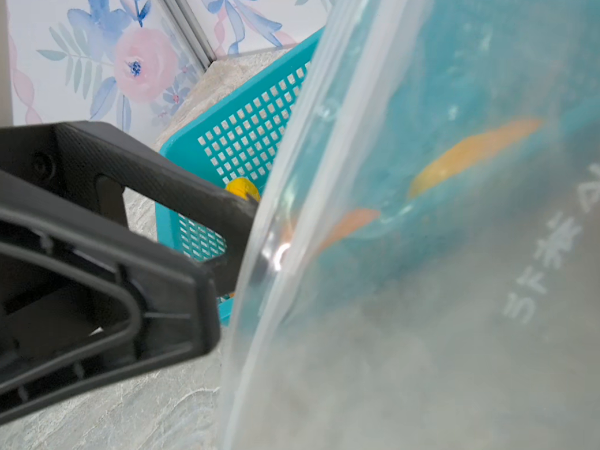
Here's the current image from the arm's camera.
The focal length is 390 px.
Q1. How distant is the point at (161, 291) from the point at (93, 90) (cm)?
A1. 73.0 cm.

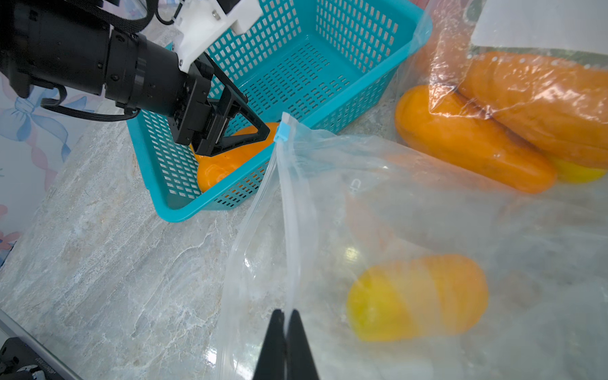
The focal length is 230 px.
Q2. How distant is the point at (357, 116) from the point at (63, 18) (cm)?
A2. 31.0 cm.

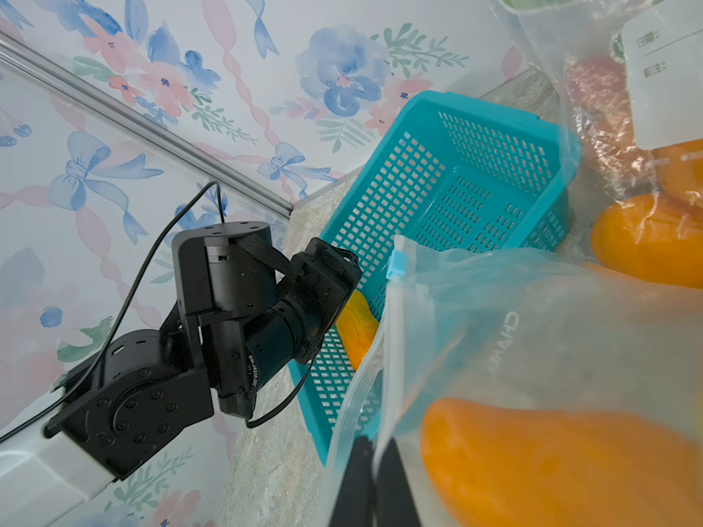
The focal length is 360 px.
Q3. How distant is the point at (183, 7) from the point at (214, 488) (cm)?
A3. 77.3 cm.

